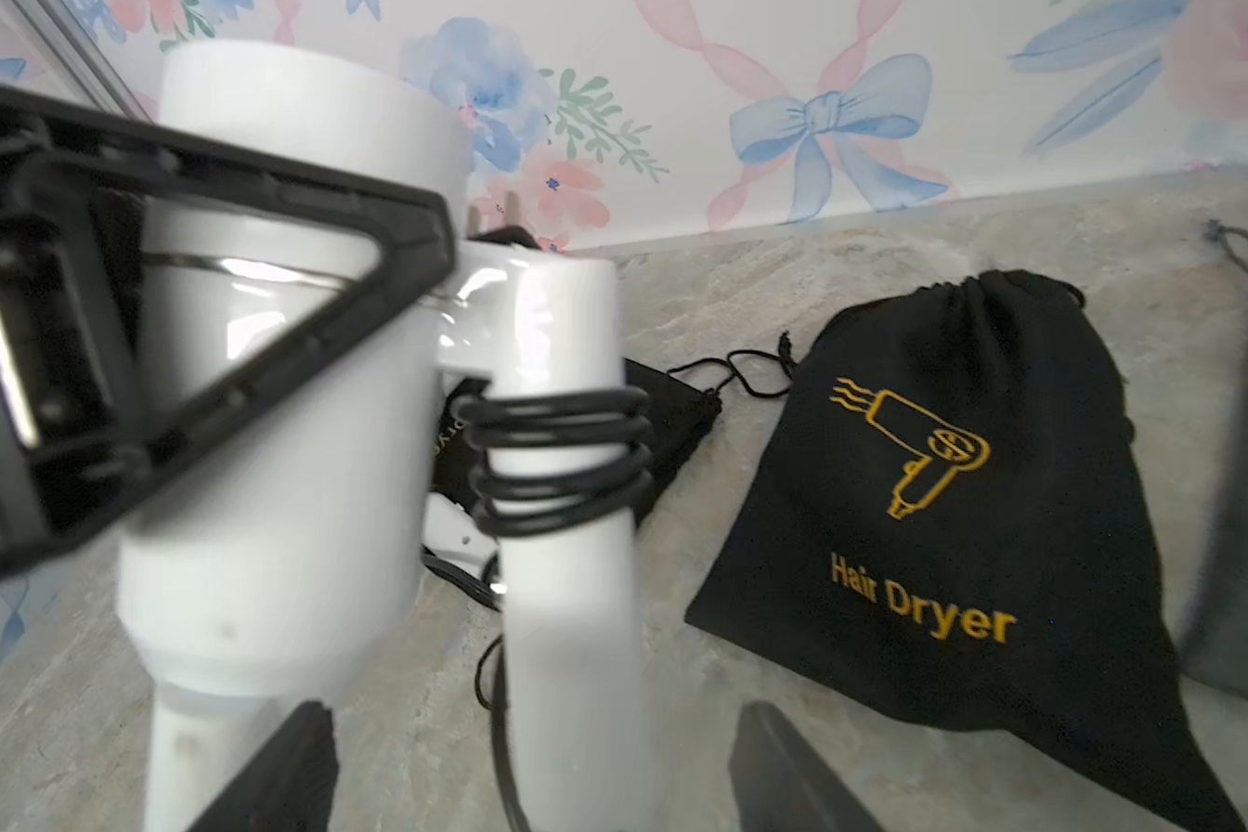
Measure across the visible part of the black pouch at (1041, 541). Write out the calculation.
Actual size: about 17.6 cm
Opposite edges: (968, 731), (1113, 360)
Size in pixels = sqrt((1113 - 968)^2 + (731 - 360)^2) = 398 px
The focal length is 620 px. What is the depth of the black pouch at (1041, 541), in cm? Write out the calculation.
Depth = focal length * actual size / size in pixels = 620 * 17.6 / 398 = 27.4 cm
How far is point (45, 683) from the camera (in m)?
0.529
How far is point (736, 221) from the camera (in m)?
0.572
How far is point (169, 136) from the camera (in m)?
0.101
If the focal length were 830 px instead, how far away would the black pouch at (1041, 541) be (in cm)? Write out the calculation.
Depth = focal length * actual size / size in pixels = 830 * 17.6 / 398 = 36.7 cm
